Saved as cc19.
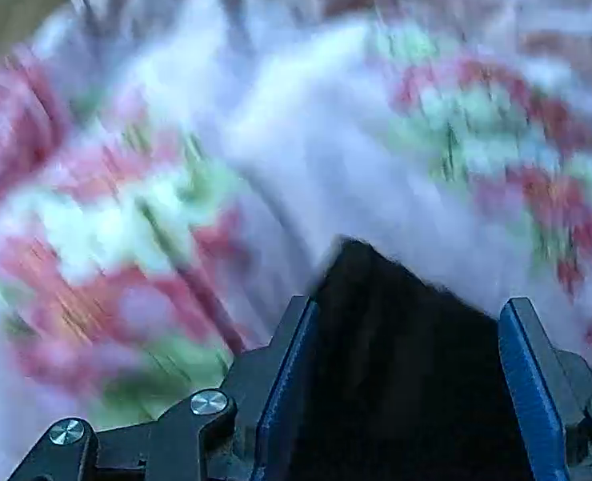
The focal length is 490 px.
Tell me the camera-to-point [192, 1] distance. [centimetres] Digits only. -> 26.0
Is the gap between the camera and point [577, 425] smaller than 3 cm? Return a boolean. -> False
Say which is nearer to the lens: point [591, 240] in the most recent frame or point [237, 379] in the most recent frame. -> point [237, 379] in the most recent frame
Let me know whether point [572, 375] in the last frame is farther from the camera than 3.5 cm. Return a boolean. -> True
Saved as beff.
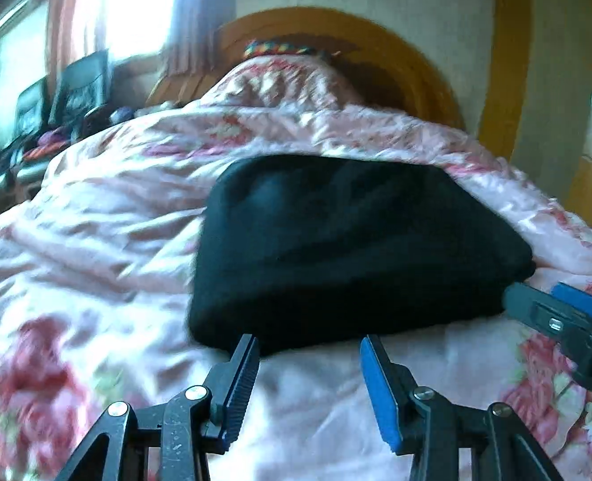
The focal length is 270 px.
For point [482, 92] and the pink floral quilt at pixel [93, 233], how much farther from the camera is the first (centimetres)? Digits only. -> 137.5
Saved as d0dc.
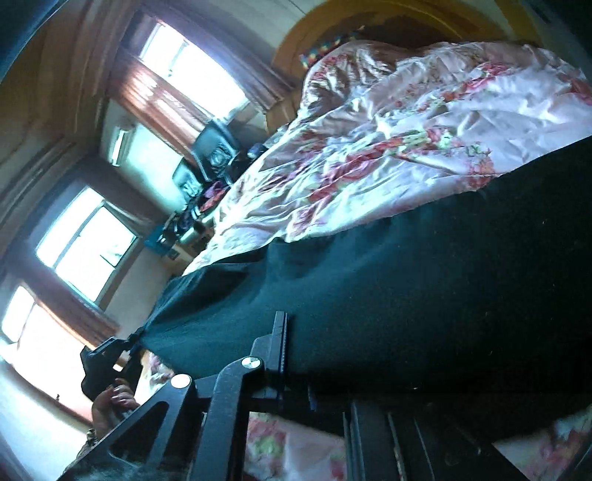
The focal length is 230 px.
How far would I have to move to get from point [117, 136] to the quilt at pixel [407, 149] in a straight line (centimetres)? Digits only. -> 341.4
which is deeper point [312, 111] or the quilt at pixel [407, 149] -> point [312, 111]
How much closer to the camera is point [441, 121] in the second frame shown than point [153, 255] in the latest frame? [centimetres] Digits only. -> 144.5
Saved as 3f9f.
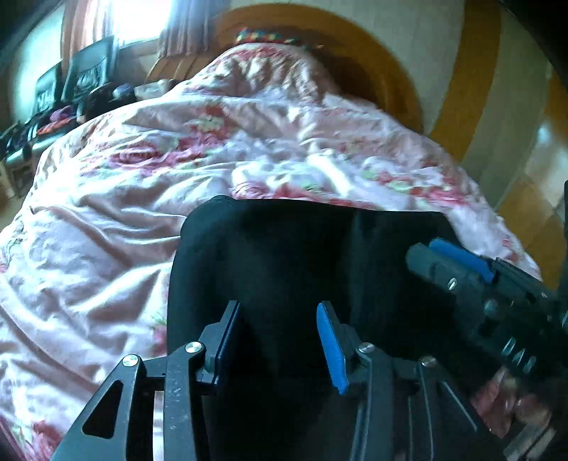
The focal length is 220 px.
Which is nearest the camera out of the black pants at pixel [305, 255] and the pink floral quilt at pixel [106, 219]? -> black pants
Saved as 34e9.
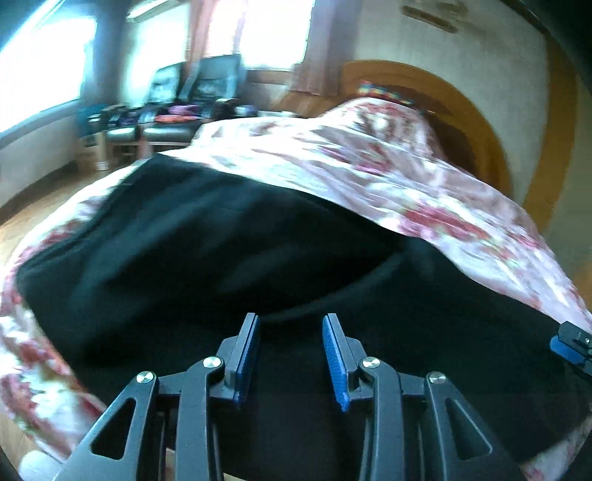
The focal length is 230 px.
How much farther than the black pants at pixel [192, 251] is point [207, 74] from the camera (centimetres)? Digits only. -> 130.2
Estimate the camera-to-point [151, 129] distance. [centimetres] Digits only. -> 129.5
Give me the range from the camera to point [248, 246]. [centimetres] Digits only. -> 14.6
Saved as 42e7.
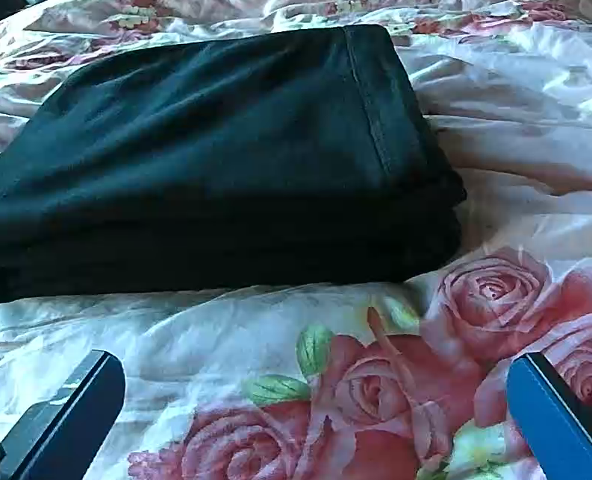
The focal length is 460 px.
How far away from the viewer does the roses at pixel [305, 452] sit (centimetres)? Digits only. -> 15.1
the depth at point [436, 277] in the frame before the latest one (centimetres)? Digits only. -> 18.4
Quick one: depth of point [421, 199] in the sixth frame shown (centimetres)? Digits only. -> 20.5
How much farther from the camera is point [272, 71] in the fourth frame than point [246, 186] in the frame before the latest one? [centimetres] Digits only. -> 66.7
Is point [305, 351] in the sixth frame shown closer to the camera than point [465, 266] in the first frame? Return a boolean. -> False
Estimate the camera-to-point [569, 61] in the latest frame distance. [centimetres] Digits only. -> 35.3
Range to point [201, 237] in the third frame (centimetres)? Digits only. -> 225.2
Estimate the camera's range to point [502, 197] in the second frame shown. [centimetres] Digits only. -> 39.0
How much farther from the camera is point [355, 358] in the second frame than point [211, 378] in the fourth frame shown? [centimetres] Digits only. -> 8.8
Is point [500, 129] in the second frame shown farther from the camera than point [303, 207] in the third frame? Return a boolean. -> True
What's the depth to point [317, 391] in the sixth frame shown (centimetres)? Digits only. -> 16.6
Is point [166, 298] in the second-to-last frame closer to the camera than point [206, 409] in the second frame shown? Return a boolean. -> False
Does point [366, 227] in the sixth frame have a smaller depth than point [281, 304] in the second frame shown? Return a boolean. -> False
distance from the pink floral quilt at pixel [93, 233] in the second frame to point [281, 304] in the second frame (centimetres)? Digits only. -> 23.1
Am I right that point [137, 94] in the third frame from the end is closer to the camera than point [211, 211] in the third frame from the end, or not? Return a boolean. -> False
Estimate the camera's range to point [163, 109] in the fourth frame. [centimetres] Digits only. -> 34.3
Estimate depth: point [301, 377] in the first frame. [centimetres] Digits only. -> 9.4
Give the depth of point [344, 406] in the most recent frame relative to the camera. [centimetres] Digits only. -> 16.2
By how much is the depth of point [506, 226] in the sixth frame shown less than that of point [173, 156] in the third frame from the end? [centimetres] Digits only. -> 6.9
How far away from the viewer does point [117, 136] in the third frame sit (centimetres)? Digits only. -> 203.5
